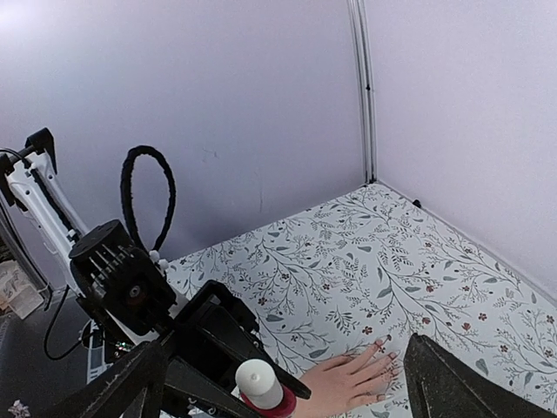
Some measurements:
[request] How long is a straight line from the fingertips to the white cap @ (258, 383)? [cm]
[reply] 1.5 centimetres
